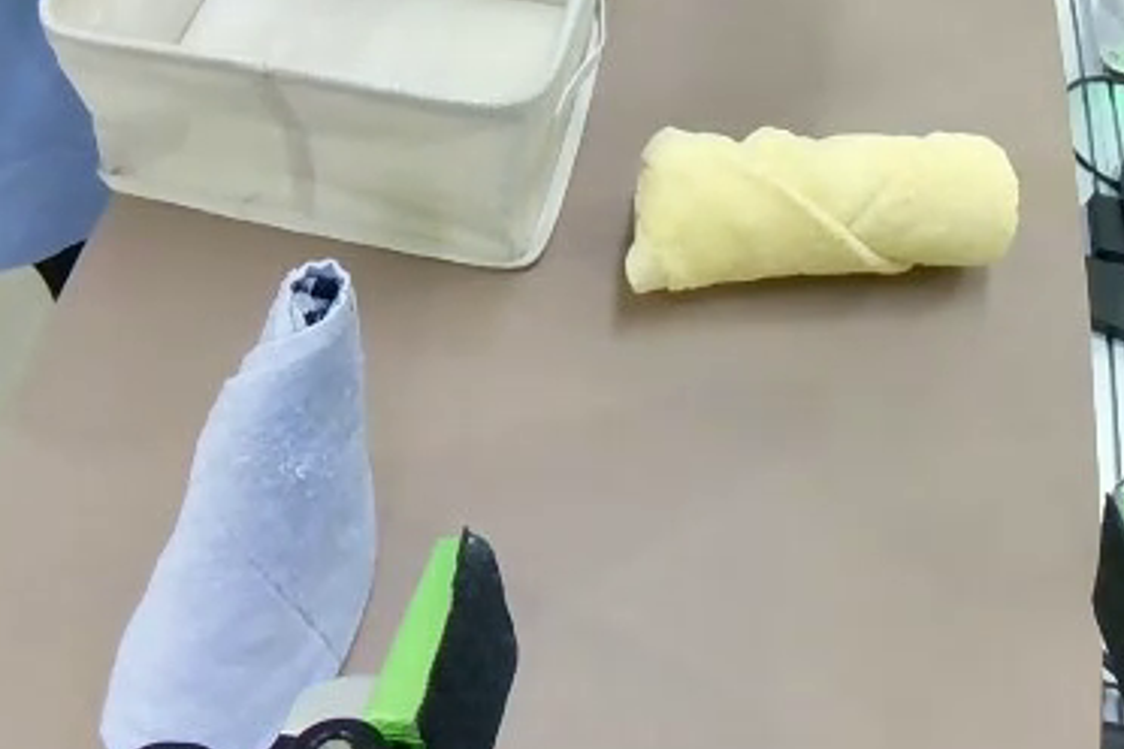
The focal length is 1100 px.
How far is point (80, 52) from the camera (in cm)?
49.2
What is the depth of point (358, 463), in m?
0.451
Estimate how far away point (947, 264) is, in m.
0.619
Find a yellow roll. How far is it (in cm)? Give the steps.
Position in the image: (771, 206)
Edges: (636, 209), (1016, 209)
Size in the image = 1016 - 636 = 380 px
True size ≈ 21.6 cm
Depth = focal length · true size / size in the image = 1100 · 21.6 / 380 = 62.5 cm
